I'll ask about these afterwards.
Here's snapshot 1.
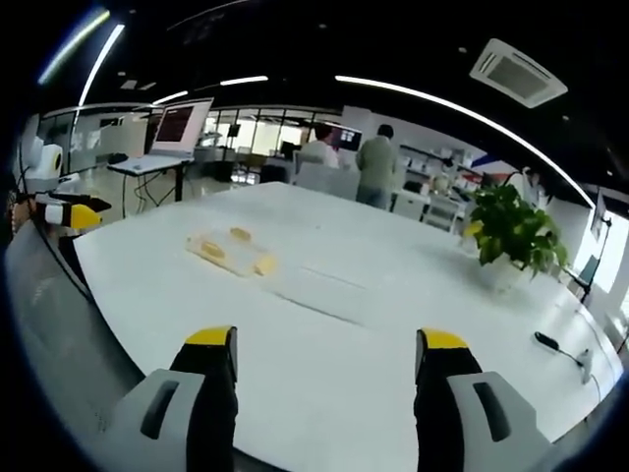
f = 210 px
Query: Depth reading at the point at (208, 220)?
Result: 526 mm
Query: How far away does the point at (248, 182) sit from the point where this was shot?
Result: 4591 mm
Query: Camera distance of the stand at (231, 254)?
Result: 385 mm
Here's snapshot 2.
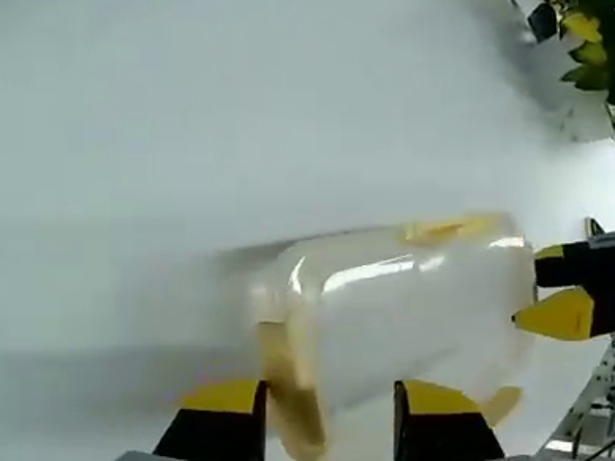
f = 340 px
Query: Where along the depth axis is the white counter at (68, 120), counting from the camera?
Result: 147 mm
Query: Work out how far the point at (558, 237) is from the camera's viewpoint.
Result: 377 mm
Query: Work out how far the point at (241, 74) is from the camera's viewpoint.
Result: 199 mm
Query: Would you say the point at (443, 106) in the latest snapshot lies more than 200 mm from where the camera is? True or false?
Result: True
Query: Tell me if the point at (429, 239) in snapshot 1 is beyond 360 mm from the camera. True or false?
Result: True
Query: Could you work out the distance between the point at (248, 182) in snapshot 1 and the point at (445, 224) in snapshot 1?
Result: 4224 mm
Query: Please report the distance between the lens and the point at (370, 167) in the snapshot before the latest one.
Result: 2526 mm
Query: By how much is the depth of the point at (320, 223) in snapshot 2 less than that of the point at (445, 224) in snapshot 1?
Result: 2647 mm
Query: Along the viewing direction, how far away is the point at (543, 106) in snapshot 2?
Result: 431 mm
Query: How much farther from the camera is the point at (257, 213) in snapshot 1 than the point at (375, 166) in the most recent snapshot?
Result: 427 mm
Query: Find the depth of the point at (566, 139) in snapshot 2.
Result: 467 mm
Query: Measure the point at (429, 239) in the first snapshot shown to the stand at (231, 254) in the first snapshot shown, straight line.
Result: 805 mm
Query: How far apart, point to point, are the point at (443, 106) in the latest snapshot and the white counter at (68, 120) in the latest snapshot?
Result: 307 mm
